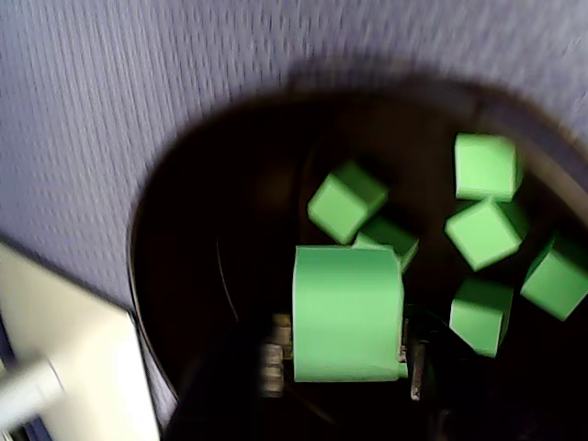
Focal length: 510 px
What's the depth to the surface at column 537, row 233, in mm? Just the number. 172
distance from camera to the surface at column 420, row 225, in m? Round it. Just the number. 0.19
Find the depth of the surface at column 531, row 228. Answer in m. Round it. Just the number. 0.17
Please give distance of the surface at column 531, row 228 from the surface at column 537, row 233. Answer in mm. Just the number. 3
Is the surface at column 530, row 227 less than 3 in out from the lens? no
